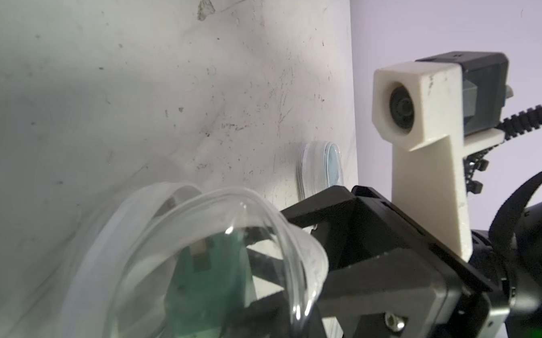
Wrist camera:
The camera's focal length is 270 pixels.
**Measured from the camera, is pixel [109, 40] farther than pixel [275, 294]? (yes/no)**
yes

**Let me know the depth of pixel [305, 265]. Roughly is fine.**
roughly 3 inches

**camera to pixel [85, 118] distance pls
Roughly is fine.**
roughly 5 inches

**Tell me the distance between the camera and pixel [176, 135]. Roughly is fine.**
roughly 6 inches

**Give me the range from the camera to pixel [529, 244]. Roughly is fine.**
roughly 5 inches

**Compute the depth of pixel [457, 116] in camera coordinates. Roughly is fine.**
roughly 4 inches

